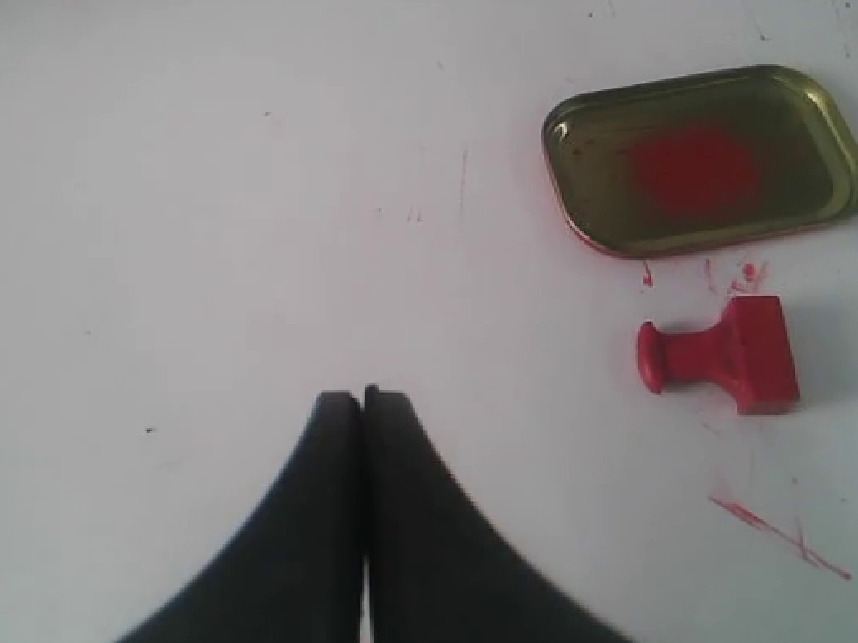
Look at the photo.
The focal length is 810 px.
**Check whether the red ink paste at <695, 172> measures more than 10 cm from side to side. Return a boolean.**
false

